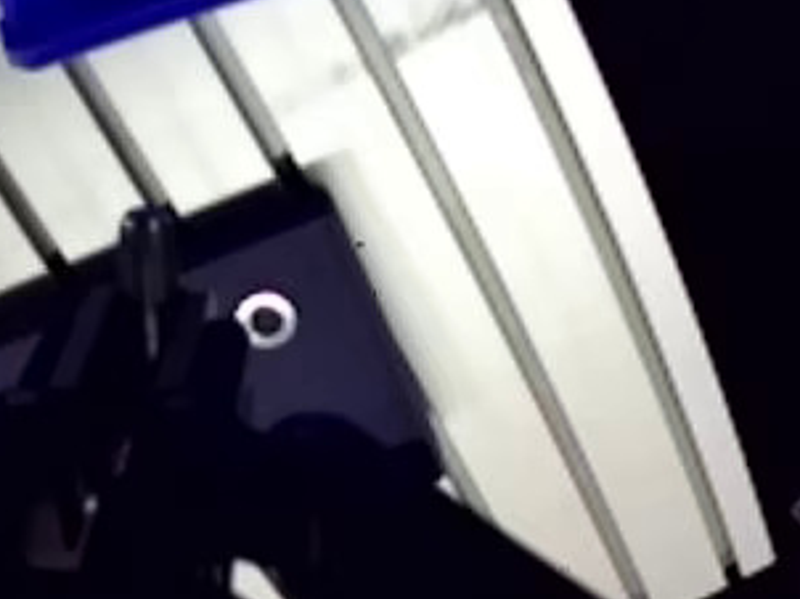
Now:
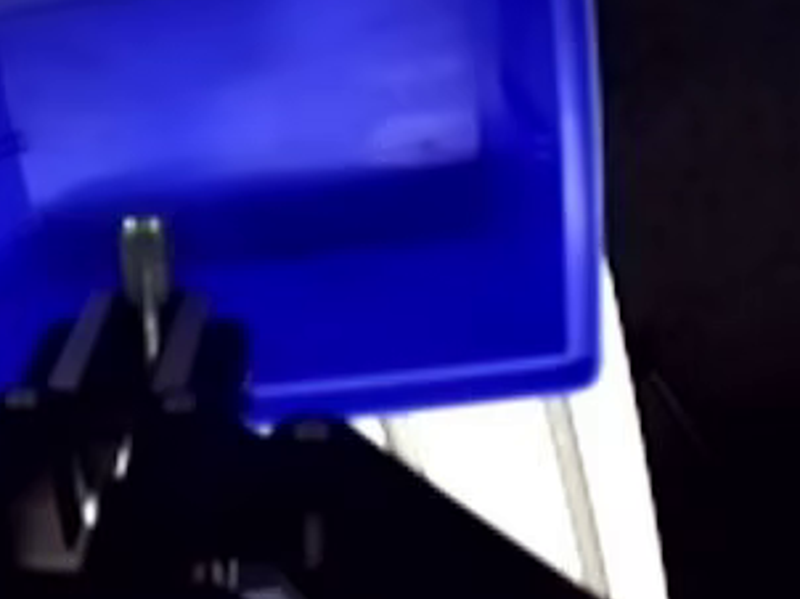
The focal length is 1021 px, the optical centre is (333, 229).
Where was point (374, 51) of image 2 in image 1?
out of view
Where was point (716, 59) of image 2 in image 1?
out of view
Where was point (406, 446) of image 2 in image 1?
[397, 91]
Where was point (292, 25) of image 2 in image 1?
out of view
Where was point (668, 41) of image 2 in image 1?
out of view
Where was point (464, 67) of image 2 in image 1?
out of view
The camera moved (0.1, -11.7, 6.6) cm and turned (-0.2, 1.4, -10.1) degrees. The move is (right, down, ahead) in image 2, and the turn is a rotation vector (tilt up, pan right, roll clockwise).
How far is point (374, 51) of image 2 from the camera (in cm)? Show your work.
In image 1: out of view, so can't triangulate
Depth by eye ~ 26.9 cm
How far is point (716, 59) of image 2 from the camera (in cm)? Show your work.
In image 1: out of view, so can't triangulate
Depth by eye ~ 122.0 cm
